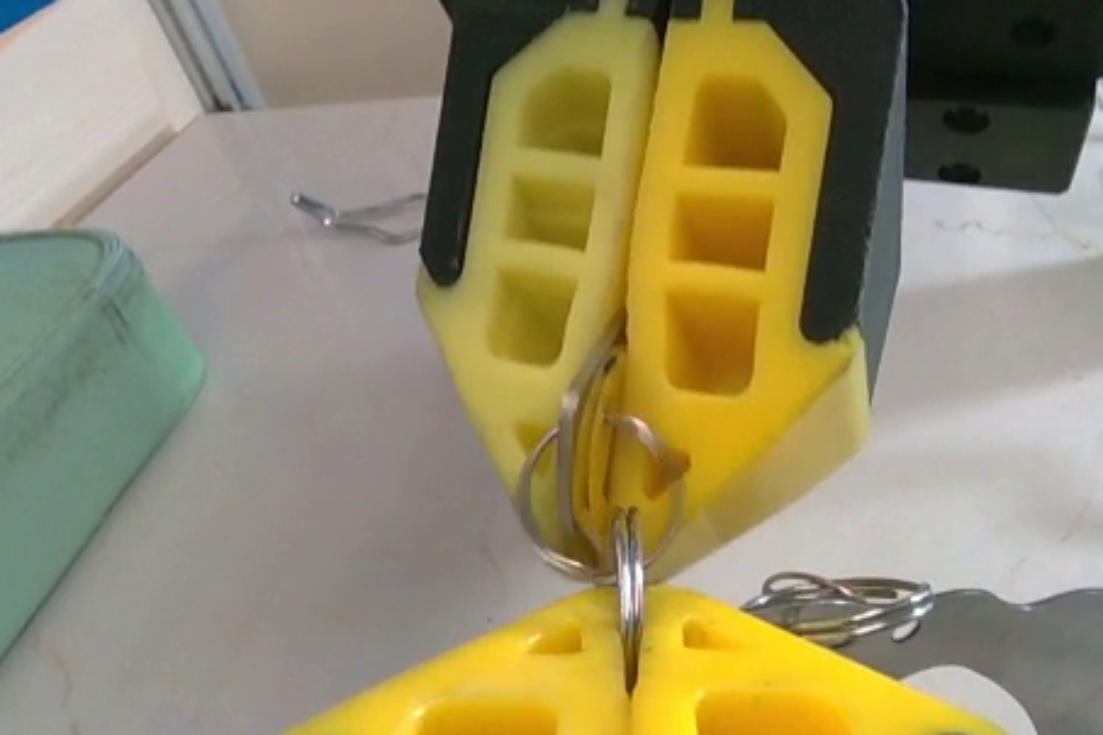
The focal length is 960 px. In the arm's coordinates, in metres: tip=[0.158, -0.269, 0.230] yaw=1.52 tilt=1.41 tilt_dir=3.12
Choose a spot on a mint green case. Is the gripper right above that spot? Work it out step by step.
Mint green case: at (15, 366)
Where the gripper would land: below the picture
Offset right in the picture ≈ -0.299 m
Offset up in the picture ≈ 0.260 m
Picture right, in the arm's axes = (cos(yaw), sin(yaw)) = (cos(1.52), sin(1.52)) = (0.051, 0.999)
Picture up, in the arm's axes = (-sin(yaw), cos(yaw)) = (-0.999, 0.051)
Move = offset right × picture right + offset up × picture up = -0.299 × (0.051, 0.999) + 0.260 × (-0.999, 0.051) = (-0.275, -0.285) m
Goal = tip + move = (0.158, -0.269) + (-0.275, -0.285) = (-0.117, -0.554) m
Length of the move = √((-0.275)² + (-0.285)²) = 0.396 m
Lined up (within 0.02 m)? 0.396 ≥ 0.02, so no
